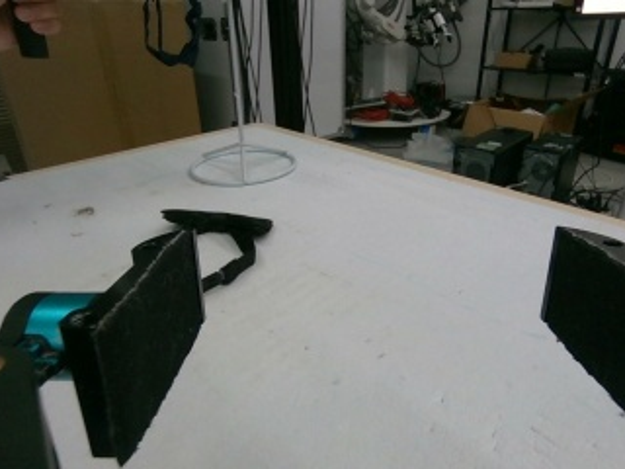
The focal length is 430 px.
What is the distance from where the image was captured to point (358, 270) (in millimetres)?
328

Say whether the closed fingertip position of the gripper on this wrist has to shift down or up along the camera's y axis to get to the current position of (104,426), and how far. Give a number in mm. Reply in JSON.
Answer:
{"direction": "down", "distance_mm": 23}

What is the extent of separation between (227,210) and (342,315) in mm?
206

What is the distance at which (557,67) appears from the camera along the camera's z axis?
97.72 inches

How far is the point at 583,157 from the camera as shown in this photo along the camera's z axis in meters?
2.436

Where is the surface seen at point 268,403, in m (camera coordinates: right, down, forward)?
(-0.023, 0.088, 0.222)

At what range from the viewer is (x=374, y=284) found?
1.022ft

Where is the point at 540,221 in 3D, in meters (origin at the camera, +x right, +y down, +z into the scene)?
(0.213, -0.012, 0.388)

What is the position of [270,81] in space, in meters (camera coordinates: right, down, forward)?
(-0.151, -0.555, 1.541)

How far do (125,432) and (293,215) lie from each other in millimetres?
357

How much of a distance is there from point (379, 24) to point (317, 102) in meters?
0.639

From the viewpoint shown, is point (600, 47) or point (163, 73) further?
point (600, 47)

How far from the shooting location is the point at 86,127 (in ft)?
6.121

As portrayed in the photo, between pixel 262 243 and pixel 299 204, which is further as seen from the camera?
pixel 299 204

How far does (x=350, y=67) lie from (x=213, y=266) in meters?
2.877

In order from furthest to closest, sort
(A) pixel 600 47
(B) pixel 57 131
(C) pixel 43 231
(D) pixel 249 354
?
(A) pixel 600 47 > (B) pixel 57 131 > (C) pixel 43 231 > (D) pixel 249 354

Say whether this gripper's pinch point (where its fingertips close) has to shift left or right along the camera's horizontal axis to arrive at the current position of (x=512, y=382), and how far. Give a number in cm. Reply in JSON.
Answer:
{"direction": "right", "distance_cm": 9.5}

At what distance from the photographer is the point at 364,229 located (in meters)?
0.390

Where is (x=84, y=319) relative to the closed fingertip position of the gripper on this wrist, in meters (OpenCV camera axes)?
(-0.046, 0.006, -0.049)

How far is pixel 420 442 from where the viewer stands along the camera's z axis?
197 millimetres

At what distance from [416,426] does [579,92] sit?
9.861 ft

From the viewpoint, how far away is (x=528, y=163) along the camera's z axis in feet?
5.278

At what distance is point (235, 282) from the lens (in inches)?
12.69

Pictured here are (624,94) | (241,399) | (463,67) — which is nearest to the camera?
(241,399)

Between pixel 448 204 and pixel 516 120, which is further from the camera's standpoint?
pixel 516 120

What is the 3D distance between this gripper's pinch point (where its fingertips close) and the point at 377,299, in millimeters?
191

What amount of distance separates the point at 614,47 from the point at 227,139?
9.324 ft
